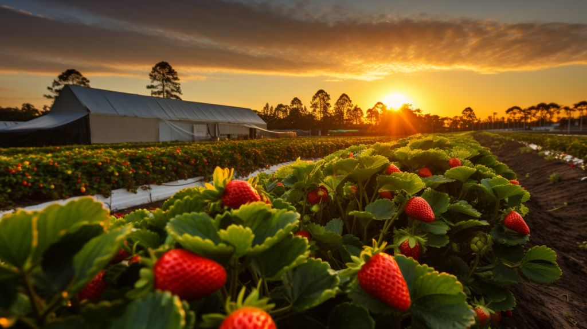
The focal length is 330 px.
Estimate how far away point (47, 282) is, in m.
0.173
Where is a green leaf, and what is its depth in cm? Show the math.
Location: (97, 255)
Edges: (71, 290), (128, 224)
Size in pixels = sqrt((128 - 71)^2 + (290 - 224)^2) = 87 px
True size: about 4.7 cm
Depth = focal length * true size / size in pixels = 330 * 4.7 / 87 = 17.8 cm
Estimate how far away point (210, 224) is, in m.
0.226
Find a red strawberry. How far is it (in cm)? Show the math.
Location: (188, 274)
Edges: (153, 269), (225, 281)
Size in pixels = sqrt((225 - 153)^2 + (281 - 269)^2) = 73 px
True size: about 4.4 cm
Depth = focal length * true size / size in pixels = 330 * 4.4 / 73 = 19.9 cm
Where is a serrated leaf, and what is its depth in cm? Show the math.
Location: (310, 284)
Edges: (288, 297), (333, 271)
Size in pixels = sqrt((333 - 288)^2 + (297 - 271)^2) = 52 px
True size: about 3.8 cm
Depth = focal length * true size / size in pixels = 330 * 3.8 / 52 = 24.1 cm
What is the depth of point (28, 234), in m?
0.172
